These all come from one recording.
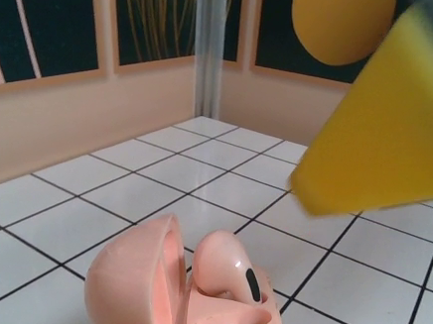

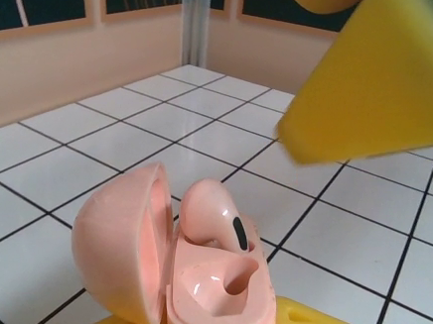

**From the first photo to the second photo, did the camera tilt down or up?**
Down.

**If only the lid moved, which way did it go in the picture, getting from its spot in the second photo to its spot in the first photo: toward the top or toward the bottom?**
Toward the bottom.

